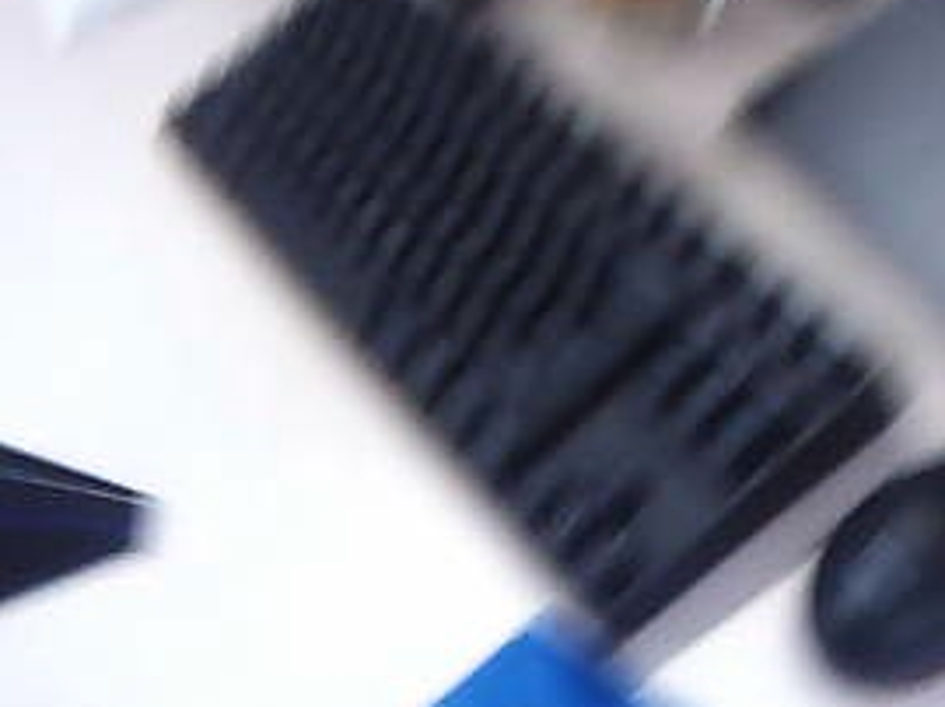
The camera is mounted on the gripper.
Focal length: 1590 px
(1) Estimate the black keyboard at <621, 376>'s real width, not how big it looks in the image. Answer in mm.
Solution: 127 mm
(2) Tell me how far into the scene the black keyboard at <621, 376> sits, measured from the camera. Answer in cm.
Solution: 57.5 cm
